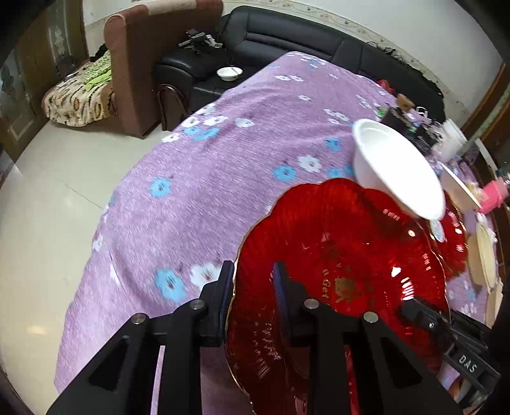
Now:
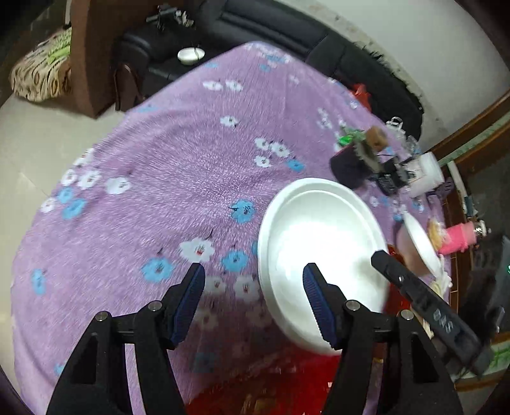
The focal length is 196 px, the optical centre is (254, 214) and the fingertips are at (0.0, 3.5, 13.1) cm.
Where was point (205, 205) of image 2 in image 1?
[308, 139]
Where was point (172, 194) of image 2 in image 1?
[285, 131]
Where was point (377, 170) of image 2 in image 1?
[411, 129]
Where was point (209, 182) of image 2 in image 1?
[306, 127]
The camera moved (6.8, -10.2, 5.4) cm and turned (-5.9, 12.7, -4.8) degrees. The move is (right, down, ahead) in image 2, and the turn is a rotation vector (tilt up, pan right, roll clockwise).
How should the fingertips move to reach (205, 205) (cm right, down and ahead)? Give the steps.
In image 1: (308, 139)
Lens distortion: too large to triangulate
Depth: about 16.4 cm
Right of the camera = (x - centre x) * depth / focal length = (205 - 254) * 16.4 / 196 = -4.1 cm
Down from the camera = (y - centre y) * depth / focal length = (205 - 214) * 16.4 / 196 = -0.8 cm
From the fingertips = (right, down, depth) - fingertips = (-4.1, -0.8, 16.4) - (0.0, 3.5, 13.1) = (-4.1, -4.3, 3.3) cm
Would closing now pinch that exact spot? no
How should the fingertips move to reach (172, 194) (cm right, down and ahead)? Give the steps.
In image 1: (285, 131)
Lens distortion: too large to triangulate
Depth: about 15.3 cm
Right of the camera: about -6.8 cm
Down from the camera: about -1.7 cm
From the fingertips = (right, down, depth) - fingertips = (-6.8, -1.7, 15.3) - (0.0, 3.5, 13.1) = (-6.8, -5.2, 2.2) cm
Would closing now pinch that exact spot? no
